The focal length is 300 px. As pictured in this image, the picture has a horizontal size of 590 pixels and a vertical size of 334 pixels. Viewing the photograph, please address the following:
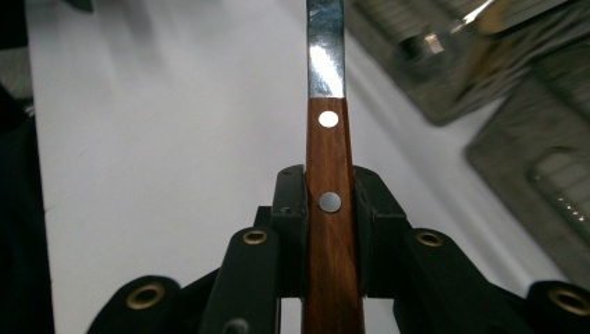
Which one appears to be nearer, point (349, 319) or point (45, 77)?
point (349, 319)

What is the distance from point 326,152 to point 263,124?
13.7cm

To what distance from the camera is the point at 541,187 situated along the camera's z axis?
0.490 feet

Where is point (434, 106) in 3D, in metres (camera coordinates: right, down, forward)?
(0.092, -0.040, 0.196)

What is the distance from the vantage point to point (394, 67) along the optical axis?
8.48 inches

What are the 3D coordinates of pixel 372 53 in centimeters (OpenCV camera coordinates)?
(6.1, -8.9, 23.4)

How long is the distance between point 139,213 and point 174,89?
0.105 m

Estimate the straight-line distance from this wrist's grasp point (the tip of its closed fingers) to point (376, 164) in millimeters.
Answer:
98

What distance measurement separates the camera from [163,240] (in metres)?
0.189

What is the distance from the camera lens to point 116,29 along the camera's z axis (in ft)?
0.951

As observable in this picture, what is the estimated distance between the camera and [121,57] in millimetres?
271

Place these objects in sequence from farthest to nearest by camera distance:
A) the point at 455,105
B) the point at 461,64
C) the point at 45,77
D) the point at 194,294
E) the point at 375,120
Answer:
the point at 45,77 → the point at 375,120 → the point at 455,105 → the point at 461,64 → the point at 194,294

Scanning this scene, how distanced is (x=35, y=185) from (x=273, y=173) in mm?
242

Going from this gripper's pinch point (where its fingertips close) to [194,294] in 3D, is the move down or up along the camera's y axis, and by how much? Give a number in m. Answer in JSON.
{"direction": "down", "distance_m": 0.018}

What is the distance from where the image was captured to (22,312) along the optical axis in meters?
0.244

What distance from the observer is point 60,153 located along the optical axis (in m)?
0.229

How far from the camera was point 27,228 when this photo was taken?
27.0 centimetres

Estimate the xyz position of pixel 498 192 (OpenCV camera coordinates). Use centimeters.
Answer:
(12.1, 1.5, 17.7)

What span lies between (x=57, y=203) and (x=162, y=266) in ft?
0.313

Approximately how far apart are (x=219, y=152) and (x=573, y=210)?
201mm

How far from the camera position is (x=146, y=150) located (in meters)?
0.222

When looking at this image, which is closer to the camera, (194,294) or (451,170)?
(194,294)

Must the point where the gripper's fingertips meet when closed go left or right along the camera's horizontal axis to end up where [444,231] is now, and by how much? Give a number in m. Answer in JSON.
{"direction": "right", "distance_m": 0.079}

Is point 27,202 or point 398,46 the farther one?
point 27,202

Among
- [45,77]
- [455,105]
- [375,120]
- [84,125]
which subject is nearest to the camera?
[455,105]

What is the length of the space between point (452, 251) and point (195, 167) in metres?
0.181

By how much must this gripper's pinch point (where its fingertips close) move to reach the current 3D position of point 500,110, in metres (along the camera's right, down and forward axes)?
(0.097, -0.038, 0.042)
